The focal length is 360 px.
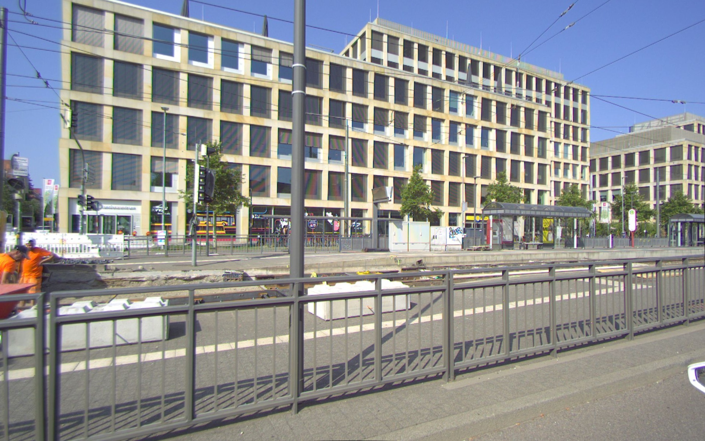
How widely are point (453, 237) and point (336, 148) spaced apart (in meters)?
20.5

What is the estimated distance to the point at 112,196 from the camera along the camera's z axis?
29.8m

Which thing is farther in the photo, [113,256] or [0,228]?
[113,256]

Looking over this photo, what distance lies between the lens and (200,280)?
1282 centimetres

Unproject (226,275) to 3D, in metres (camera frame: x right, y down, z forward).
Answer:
(-4.54, 1.78, 12.79)

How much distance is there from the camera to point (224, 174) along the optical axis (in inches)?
1075

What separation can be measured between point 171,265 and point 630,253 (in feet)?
88.5

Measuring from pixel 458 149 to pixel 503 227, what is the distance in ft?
77.9

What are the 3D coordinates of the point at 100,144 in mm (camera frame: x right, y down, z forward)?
(-20628, -6112, 29326)

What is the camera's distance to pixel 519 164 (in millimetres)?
51282

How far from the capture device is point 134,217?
1208 inches

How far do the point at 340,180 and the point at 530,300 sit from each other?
3333 cm

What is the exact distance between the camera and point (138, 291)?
1110 centimetres

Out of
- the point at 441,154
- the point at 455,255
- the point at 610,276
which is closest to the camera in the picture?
the point at 610,276

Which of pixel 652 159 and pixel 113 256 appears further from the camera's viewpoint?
pixel 652 159

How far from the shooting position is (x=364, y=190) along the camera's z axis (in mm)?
40455

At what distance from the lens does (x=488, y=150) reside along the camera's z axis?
48.6 metres

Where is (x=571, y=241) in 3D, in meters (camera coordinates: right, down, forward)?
(15.91, 1.29, 26.65)

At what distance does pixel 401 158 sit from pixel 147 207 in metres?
26.9

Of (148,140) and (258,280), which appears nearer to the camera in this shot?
(258,280)

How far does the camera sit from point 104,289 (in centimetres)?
1161

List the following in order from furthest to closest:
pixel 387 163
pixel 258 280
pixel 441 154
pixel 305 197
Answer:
pixel 441 154
pixel 387 163
pixel 305 197
pixel 258 280

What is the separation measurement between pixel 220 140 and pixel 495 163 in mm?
35457
